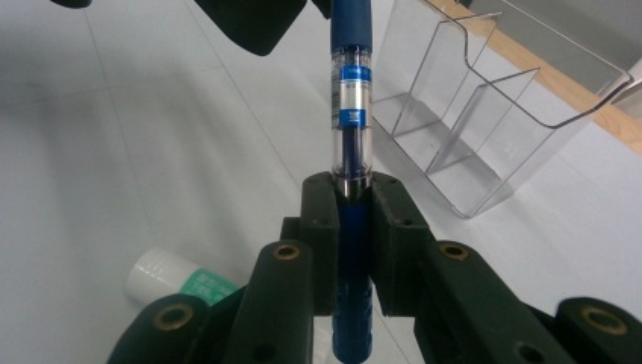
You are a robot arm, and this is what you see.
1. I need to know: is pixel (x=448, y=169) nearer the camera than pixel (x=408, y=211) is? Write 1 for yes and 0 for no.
0
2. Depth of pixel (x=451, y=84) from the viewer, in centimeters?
About 19.2 cm.
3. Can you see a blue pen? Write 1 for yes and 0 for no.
1
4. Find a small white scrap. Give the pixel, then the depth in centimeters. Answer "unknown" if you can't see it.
unknown
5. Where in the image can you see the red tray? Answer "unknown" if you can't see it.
unknown
